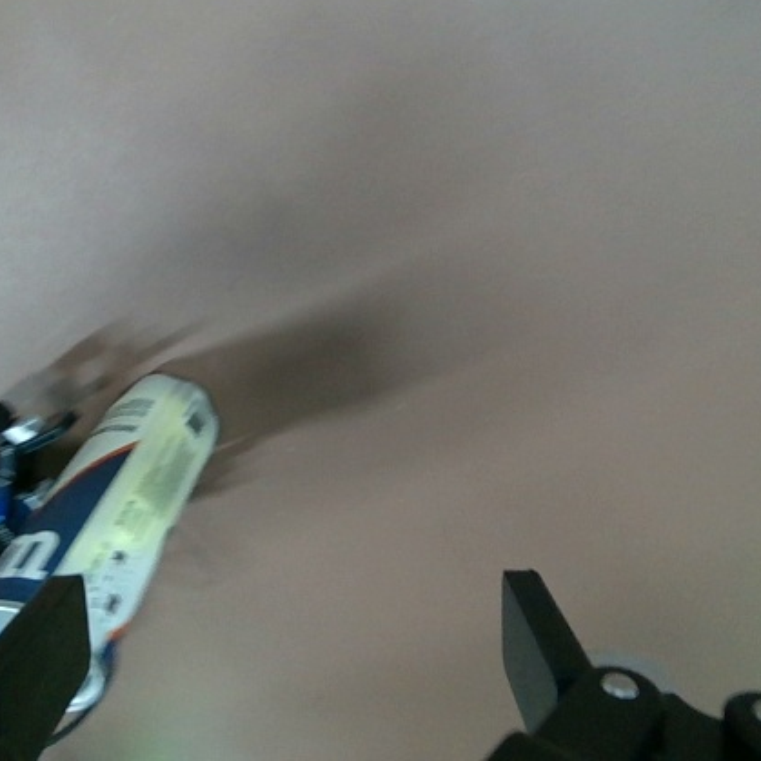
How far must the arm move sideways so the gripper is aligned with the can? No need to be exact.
left by 11 cm

